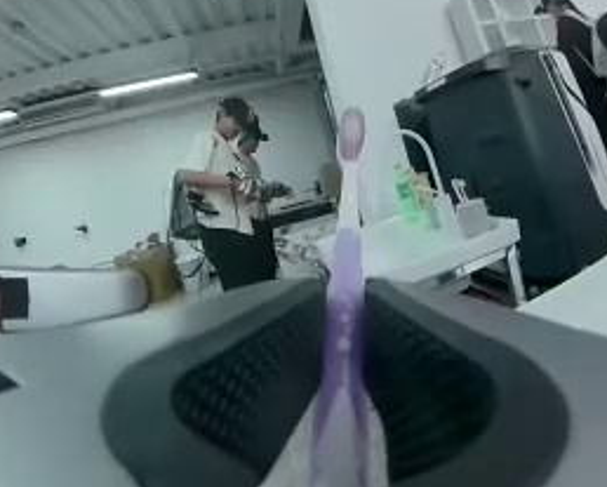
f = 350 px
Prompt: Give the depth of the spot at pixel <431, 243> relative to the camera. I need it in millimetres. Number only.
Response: 982

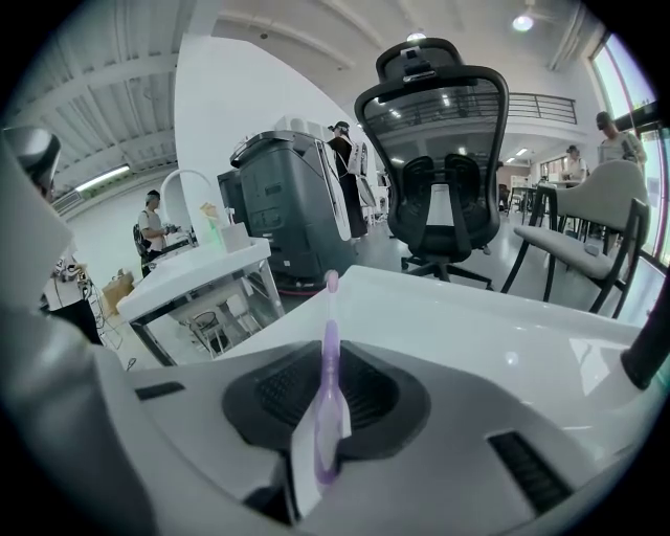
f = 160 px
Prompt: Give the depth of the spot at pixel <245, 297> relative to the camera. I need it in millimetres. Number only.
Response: 1186

